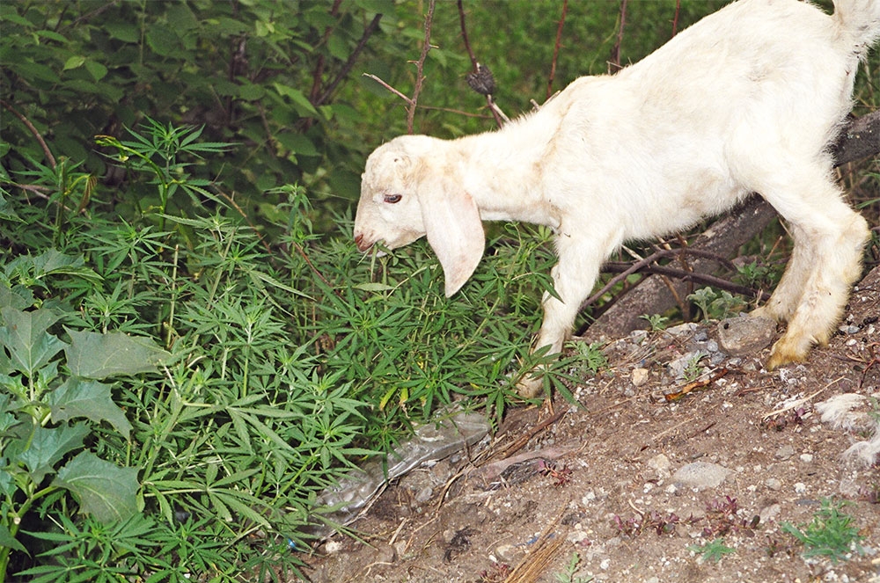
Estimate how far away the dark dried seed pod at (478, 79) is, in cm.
364.3
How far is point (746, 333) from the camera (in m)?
3.08
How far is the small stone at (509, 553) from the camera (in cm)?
258.8
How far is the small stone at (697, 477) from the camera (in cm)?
259.2
